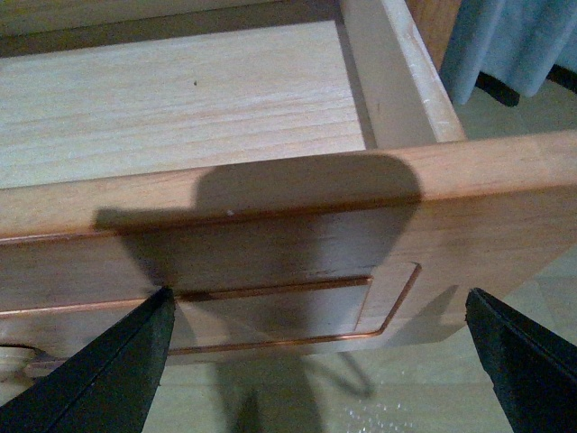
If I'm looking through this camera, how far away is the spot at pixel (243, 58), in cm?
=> 24.7 cm
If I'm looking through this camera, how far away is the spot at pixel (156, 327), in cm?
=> 8.6 cm
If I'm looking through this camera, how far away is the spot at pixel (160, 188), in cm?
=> 7.5 cm
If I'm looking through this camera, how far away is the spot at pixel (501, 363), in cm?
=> 8.6 cm
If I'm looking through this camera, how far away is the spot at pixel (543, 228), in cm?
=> 8.6 cm
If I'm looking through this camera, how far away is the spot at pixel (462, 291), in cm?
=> 11.7 cm
